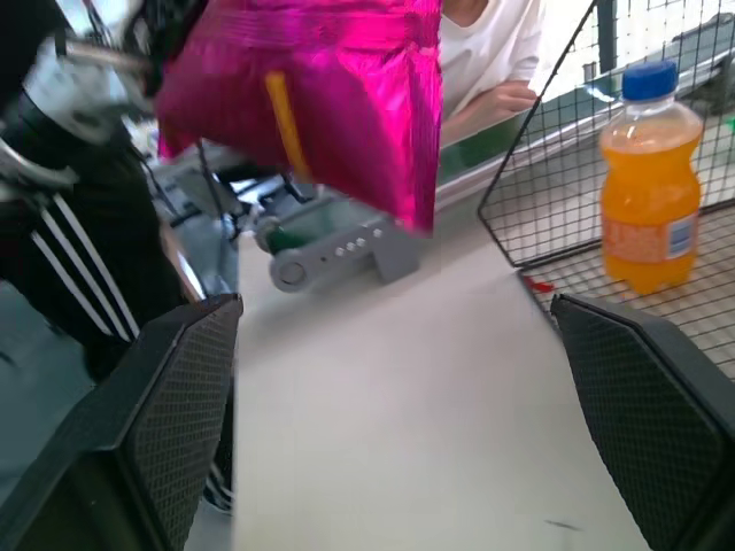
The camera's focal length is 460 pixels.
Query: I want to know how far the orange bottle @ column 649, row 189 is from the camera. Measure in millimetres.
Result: Around 287 mm
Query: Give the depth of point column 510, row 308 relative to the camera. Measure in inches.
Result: Around 14.1 in
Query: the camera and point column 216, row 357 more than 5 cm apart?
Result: Yep
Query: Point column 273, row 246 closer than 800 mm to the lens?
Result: Yep
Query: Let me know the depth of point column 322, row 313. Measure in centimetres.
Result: Around 44.9 cm
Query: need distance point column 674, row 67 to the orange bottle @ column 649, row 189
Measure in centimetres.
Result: Around 7.2 cm
